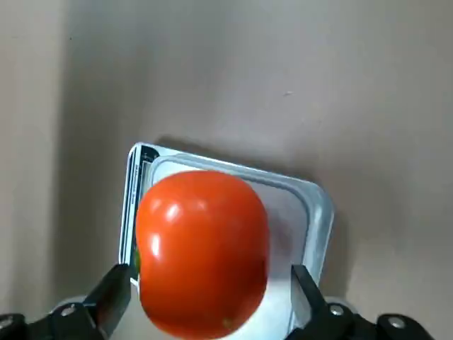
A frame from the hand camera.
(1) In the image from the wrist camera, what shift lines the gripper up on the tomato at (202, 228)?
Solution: 0.1 inches to the left, 1.2 inches up
